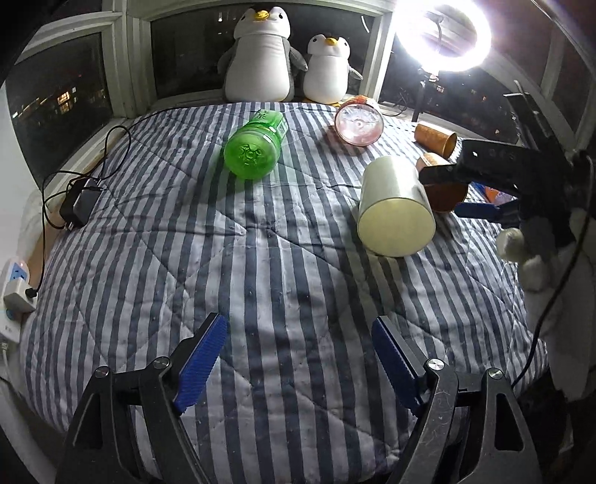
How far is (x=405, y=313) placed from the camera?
18.7 centimetres

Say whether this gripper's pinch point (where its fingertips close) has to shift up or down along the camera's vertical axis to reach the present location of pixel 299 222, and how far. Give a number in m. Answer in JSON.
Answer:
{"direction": "up", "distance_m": 0.068}

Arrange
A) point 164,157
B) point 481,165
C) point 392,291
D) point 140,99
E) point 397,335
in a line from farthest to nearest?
point 140,99 → point 164,157 → point 392,291 → point 481,165 → point 397,335

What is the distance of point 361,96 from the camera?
0.346 metres

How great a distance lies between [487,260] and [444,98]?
72.5cm

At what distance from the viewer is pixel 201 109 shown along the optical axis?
0.414 metres

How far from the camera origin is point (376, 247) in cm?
21.7

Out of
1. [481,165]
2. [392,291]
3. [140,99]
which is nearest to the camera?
[481,165]

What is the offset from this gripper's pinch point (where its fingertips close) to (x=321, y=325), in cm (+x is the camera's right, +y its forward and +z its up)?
(1.8, 4.6, -2.3)

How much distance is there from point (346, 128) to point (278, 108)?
0.626 ft

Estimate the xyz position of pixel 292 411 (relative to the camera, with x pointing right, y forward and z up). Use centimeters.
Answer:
(-0.5, 13.7, -11.3)

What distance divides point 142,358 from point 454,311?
29.2 centimetres

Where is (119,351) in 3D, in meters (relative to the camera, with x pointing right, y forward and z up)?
(-0.155, 0.138, -0.084)

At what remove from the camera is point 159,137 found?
1.139ft

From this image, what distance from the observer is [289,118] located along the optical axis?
41.1 centimetres

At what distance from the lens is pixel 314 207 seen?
0.837ft

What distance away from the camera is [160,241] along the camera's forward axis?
20.7cm

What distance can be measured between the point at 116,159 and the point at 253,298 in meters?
0.392

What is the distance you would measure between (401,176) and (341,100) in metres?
0.486

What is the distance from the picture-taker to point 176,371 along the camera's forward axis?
6.5 centimetres

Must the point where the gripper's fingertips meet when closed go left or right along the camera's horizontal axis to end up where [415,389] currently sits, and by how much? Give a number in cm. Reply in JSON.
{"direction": "right", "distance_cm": 4.0}

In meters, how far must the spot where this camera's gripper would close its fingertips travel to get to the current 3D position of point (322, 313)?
0.057

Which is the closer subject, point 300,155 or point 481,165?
point 481,165

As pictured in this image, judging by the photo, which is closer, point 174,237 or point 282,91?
point 174,237

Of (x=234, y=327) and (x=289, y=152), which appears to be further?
(x=289, y=152)

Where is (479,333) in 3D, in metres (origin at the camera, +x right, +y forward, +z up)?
(0.190, 0.175, -0.084)

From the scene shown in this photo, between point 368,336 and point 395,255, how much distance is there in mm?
91
